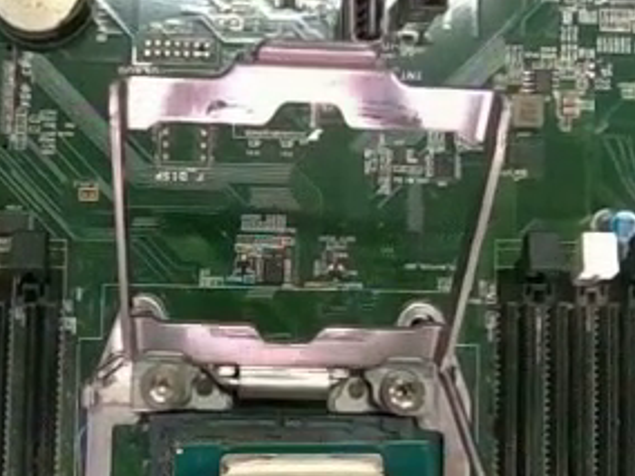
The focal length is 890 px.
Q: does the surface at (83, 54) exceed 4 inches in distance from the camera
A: Yes
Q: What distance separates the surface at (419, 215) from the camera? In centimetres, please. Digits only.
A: 18.2
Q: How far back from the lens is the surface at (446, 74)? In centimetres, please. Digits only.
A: 18.4
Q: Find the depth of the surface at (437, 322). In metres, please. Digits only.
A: 0.181
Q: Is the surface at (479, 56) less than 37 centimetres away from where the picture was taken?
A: Yes
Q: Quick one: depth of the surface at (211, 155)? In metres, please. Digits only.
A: 0.178
